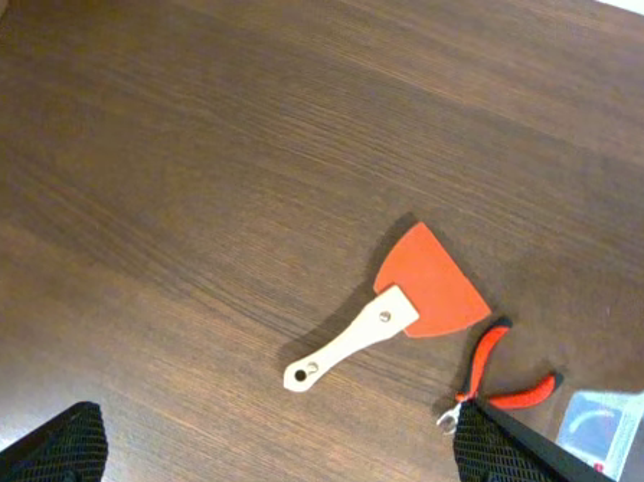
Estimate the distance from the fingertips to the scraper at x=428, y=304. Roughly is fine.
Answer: 34 cm
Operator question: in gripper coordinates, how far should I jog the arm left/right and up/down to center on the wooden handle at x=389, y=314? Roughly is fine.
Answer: 9 cm to the right, 15 cm down
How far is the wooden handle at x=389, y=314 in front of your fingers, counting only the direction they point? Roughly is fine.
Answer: 28 cm
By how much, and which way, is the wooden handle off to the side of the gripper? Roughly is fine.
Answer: 9 cm to the right
